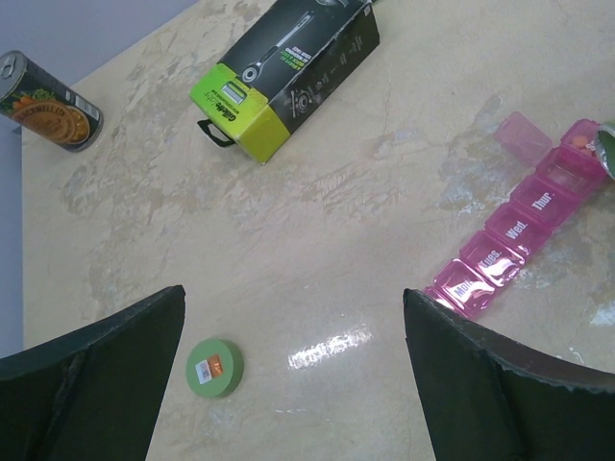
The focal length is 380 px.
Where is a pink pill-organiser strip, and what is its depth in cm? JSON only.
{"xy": [548, 197], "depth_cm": 26.8}
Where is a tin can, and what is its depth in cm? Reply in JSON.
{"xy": [35, 100], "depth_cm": 43.1}
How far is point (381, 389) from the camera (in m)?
0.289
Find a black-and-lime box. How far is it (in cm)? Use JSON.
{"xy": [306, 45], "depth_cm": 35.7}
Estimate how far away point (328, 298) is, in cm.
32.6
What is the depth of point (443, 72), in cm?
35.5
